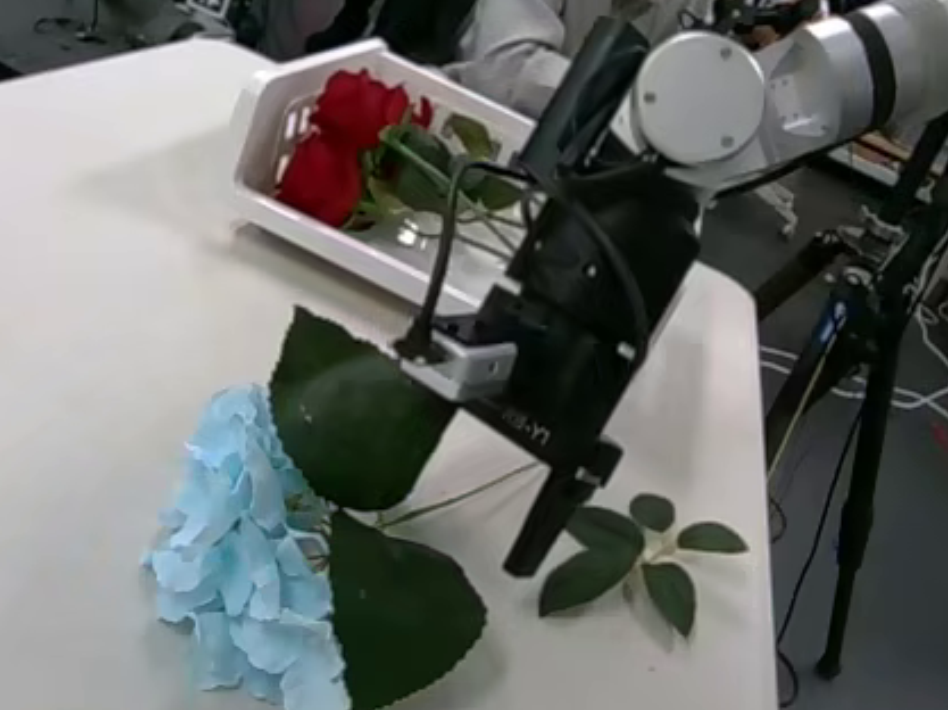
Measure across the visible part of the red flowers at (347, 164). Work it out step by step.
True span ≈ 12.1 cm
Endpoints: (320, 220), (386, 87)
Span in the image = √((386 − 320)² + (220 − 87)²) = 148 px
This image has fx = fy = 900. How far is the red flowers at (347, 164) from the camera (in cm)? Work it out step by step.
Depth = focal length × true span ÷ span in the image = 900 × 12.1 ÷ 148 = 73.6 cm
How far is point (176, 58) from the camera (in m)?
0.978
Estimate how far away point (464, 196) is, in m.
0.824
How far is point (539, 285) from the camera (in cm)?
45.3
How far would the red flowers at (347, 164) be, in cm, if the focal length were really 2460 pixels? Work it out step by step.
Depth = focal length × true span ÷ span in the image = 2460 × 12.1 ÷ 148 = 201.1 cm
